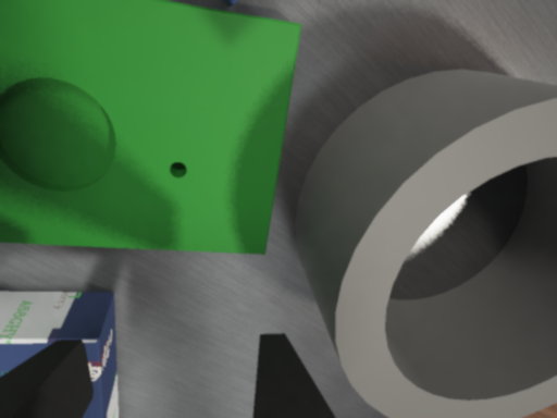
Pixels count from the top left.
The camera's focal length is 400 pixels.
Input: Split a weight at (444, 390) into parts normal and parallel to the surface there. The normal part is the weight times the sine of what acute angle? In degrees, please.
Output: 0°
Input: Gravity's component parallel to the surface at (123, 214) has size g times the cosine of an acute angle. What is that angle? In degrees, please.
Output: 90°
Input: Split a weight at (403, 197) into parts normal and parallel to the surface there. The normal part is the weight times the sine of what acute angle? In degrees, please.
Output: 90°
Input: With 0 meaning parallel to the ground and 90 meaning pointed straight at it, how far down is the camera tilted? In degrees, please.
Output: 63°
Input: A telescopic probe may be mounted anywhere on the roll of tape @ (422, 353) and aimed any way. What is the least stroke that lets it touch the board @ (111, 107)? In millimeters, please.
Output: 10 millimetres
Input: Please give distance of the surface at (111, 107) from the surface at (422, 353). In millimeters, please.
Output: 122 millimetres
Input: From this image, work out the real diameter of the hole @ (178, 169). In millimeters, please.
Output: 5 millimetres
